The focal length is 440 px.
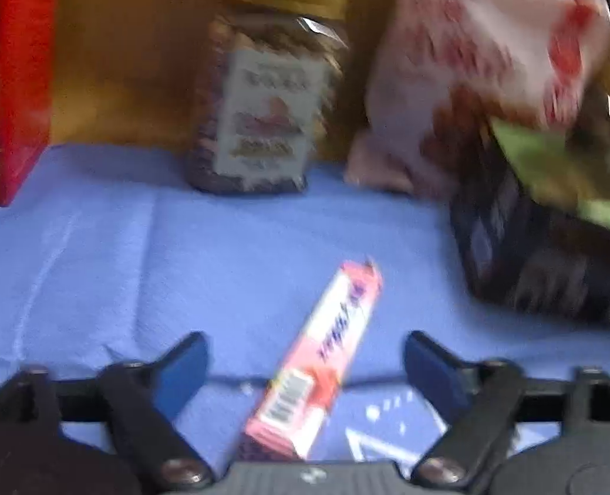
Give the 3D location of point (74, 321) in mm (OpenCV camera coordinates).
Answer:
(-103, 34, 175)

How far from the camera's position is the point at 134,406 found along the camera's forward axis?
0.256ft

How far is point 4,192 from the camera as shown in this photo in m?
0.226

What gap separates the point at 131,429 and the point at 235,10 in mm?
246

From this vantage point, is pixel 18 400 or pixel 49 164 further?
pixel 49 164

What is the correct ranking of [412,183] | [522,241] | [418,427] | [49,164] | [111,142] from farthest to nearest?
[412,183] > [111,142] > [49,164] > [522,241] > [418,427]

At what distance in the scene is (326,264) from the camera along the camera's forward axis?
259 mm

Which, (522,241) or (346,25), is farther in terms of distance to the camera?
(346,25)

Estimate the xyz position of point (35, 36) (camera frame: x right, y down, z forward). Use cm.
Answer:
(-17.6, -13.5, 21.9)

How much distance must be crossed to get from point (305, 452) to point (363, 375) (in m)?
0.066

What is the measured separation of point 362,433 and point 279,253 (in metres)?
0.120

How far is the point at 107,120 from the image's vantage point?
0.329 meters

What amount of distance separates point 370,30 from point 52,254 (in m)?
0.295

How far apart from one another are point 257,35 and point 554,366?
0.264 metres

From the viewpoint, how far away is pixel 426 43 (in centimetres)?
29.7

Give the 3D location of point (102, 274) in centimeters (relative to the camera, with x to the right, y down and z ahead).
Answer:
(-10.2, 1.4, 20.3)

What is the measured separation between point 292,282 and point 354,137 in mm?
188

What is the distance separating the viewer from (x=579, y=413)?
6.9 centimetres

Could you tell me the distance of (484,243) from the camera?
262 mm

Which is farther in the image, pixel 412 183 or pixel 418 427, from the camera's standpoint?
pixel 412 183

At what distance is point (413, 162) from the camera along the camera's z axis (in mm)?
349

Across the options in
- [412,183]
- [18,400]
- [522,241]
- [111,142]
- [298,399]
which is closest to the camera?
[18,400]

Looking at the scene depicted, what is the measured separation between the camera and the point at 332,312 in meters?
0.191
